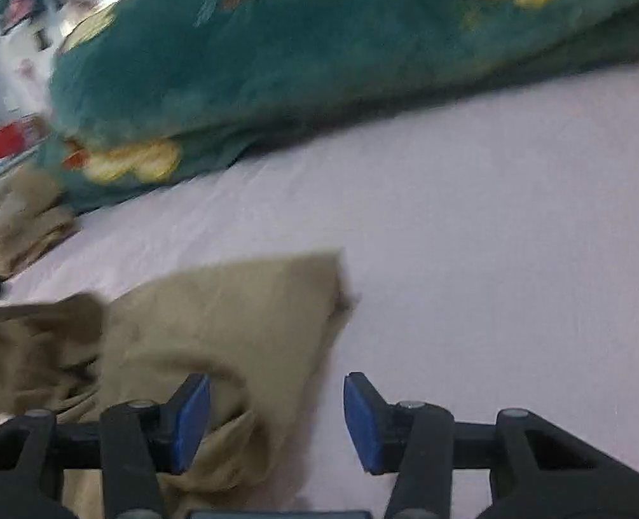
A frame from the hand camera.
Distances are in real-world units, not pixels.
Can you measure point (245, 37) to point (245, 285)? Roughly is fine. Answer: Approx. 57 centimeters
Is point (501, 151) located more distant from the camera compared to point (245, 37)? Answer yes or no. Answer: No
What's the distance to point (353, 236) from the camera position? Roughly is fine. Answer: Approx. 46 centimeters
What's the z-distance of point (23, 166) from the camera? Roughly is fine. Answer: Approx. 95 centimeters
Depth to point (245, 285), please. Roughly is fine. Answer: Approx. 32 centimeters
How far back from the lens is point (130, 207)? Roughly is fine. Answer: Approx. 87 centimeters
